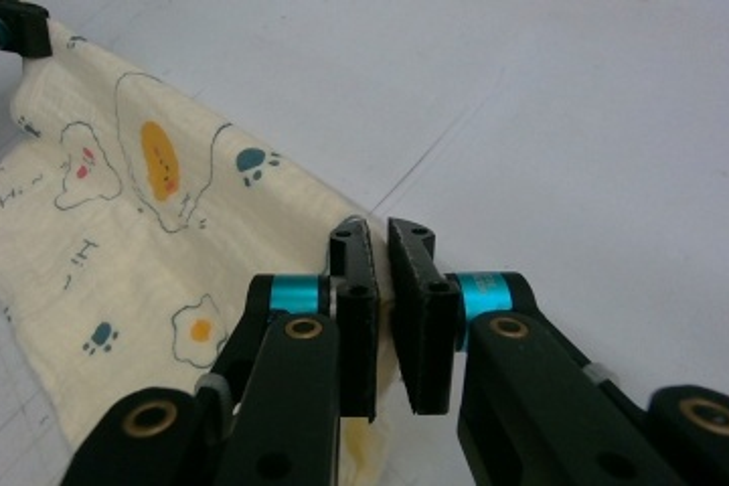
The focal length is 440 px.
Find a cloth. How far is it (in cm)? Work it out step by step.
Position in the image: (124, 221)
Opposite edges: (32, 367), (212, 112)
Size in pixels = √((212 − 32)² + (367 − 112)²) = 312 px
Real size ≈ 13.7 cm
Depth = focal length × real size / size in pixels = 440 × 13.7 / 312 = 19.3 cm
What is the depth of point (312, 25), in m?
0.26
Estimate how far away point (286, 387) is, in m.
0.06
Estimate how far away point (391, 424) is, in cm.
13.2
